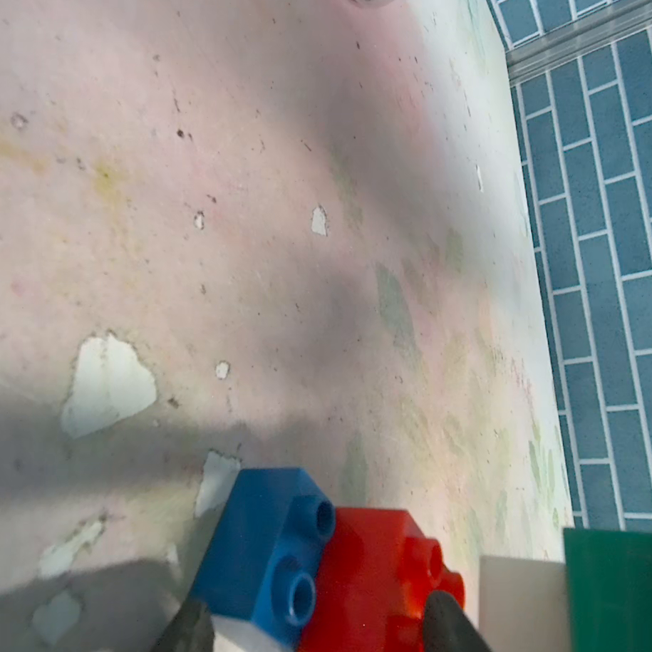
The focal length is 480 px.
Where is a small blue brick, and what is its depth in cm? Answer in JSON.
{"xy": [256, 573], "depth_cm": 9.3}
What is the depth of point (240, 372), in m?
0.120
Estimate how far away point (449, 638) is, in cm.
7.9
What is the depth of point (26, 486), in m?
0.077
